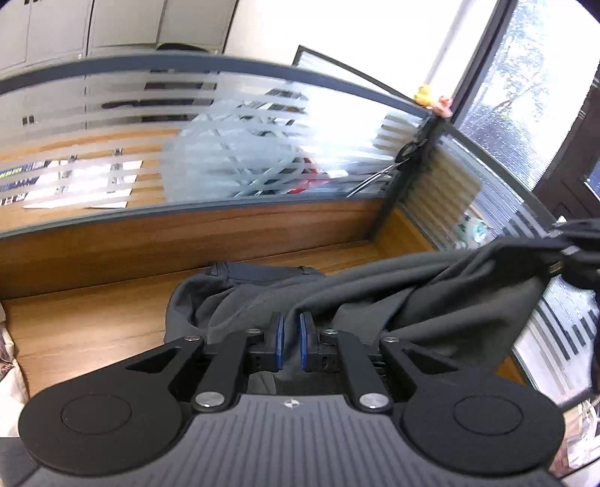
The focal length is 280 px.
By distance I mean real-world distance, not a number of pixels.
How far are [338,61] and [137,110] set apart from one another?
2.248 feet

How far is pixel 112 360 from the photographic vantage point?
0.316 meters

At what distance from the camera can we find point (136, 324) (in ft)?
1.211

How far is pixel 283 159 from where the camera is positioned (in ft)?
1.338

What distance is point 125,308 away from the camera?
380 mm

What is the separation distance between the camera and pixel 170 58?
0.215 metres

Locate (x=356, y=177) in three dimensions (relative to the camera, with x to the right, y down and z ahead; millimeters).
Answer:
(111, -139, 511)

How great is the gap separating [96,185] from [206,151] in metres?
0.155

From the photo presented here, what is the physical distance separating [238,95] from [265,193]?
18.2cm

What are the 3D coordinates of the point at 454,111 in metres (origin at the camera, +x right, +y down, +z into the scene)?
(0.837, -0.743, 1.183)

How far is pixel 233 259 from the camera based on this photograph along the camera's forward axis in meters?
0.509

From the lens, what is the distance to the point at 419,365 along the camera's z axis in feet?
0.252

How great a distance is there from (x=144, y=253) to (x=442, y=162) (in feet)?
1.864

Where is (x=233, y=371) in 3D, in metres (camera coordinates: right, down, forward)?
(-0.017, 0.033, 0.069)

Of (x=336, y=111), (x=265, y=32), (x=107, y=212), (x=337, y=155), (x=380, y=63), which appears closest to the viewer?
(x=107, y=212)

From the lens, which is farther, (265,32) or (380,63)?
(265,32)

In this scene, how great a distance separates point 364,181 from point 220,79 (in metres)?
0.344

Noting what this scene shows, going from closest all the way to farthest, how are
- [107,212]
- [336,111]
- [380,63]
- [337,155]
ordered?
[107,212], [336,111], [337,155], [380,63]

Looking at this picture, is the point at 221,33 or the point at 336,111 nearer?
the point at 336,111

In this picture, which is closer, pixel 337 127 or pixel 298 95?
pixel 298 95

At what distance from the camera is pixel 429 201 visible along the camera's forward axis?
53.6cm

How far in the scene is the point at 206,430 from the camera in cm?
4.8

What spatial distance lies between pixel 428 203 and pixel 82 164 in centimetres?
60.9
